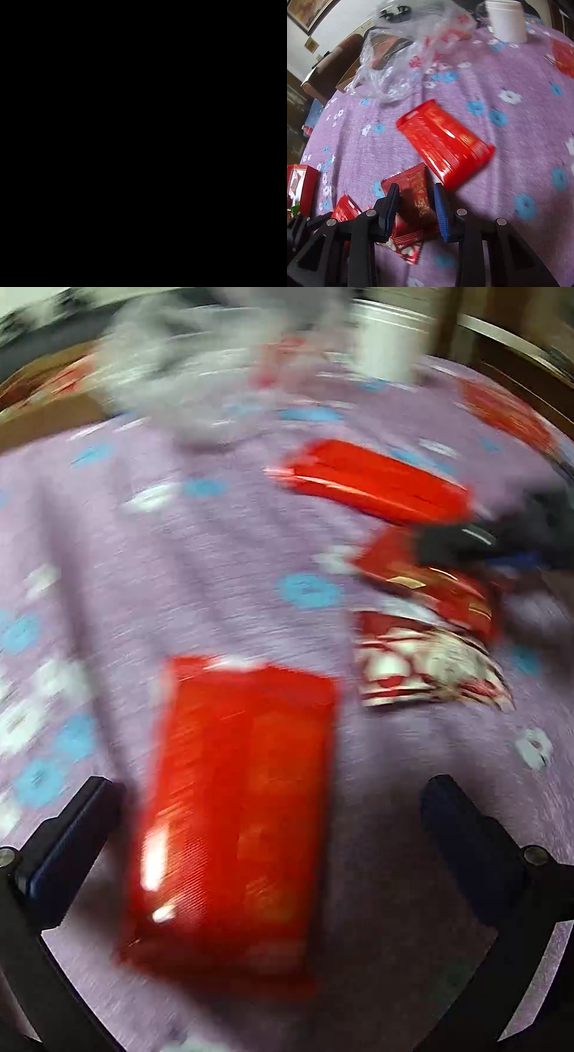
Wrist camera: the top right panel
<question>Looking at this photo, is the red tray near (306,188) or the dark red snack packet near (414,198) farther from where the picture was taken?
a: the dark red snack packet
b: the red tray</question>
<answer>b: the red tray</answer>
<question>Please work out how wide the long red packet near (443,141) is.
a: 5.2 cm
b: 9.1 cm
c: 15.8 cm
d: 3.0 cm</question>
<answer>a: 5.2 cm</answer>
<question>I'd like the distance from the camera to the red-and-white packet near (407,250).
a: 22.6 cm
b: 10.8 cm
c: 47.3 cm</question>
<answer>b: 10.8 cm</answer>
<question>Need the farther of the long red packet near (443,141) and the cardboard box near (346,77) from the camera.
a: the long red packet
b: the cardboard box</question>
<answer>b: the cardboard box</answer>
